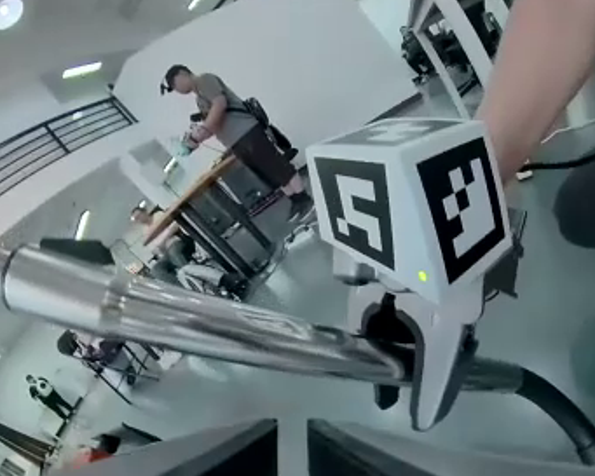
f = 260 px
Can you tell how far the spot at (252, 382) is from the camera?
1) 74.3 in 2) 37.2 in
2
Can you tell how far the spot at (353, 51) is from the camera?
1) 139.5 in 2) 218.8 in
1
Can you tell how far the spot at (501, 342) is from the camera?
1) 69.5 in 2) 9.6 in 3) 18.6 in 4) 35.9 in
3
